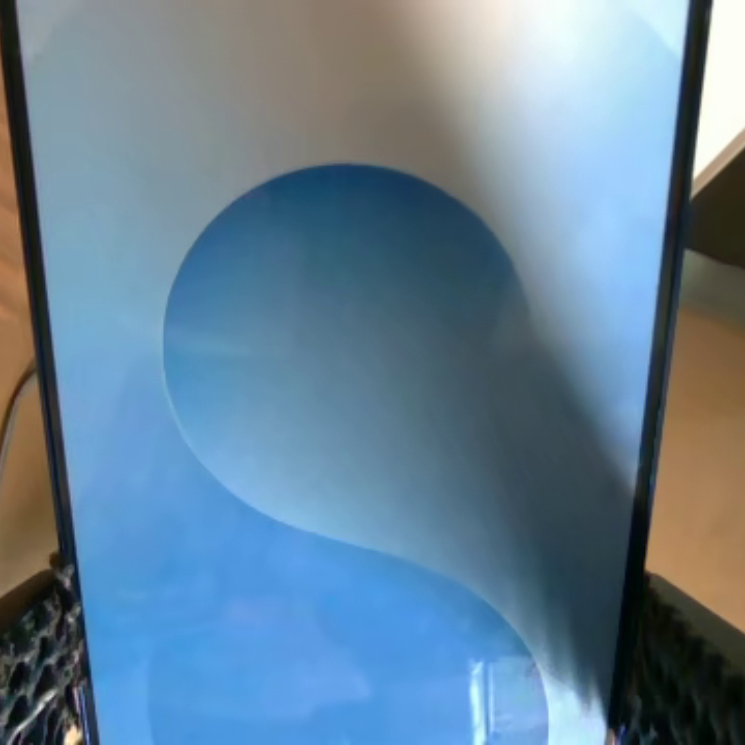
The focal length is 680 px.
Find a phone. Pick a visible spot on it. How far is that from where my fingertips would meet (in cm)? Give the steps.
Where the fingertips would meet: pixel (348, 611), depth ~ 9.5 cm
Phone: pixel (356, 187), depth ~ 7.7 cm
Forward = object depth - fingertip depth = 7.7 - 9.5 = -1.8 cm
Right of the fingertips ~ 0.1 cm
Down from the fingertips ~ -5.5 cm
Straight-line distance = sqrt(forward**2 + right**2 + down**2) = sqrt((-1.8)**2 + 0.1**2 + (-5.5)**2) = 5.8 cm
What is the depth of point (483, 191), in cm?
7.7
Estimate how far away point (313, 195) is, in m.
0.08
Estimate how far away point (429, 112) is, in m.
0.07
